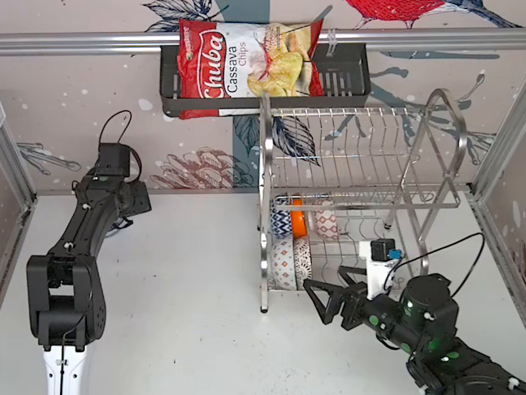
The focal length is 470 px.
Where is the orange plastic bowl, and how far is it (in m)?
(299, 227), 1.013 m
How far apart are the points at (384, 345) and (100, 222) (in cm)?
49.7
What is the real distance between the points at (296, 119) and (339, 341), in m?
0.535
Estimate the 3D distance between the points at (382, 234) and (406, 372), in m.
0.503
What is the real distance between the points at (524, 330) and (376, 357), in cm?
33.3
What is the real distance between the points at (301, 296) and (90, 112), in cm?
64.7
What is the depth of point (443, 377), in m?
0.621
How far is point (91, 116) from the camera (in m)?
1.129
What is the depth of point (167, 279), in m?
1.072
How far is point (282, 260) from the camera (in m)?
0.935
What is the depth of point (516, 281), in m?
1.123
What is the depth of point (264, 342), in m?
0.963
